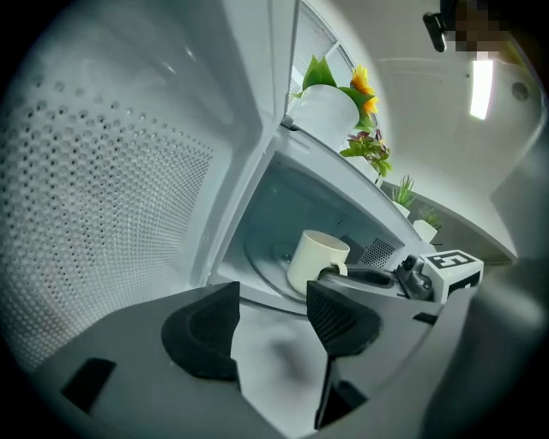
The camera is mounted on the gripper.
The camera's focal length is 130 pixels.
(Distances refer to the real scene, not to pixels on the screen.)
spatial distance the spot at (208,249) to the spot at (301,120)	200 millimeters
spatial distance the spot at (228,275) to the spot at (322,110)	268 millimeters
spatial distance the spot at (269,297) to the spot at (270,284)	20 millimeters
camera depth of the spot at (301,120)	157 millimeters
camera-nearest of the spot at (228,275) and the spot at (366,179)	the spot at (366,179)
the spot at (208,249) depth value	103 millimeters
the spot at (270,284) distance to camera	189 millimeters
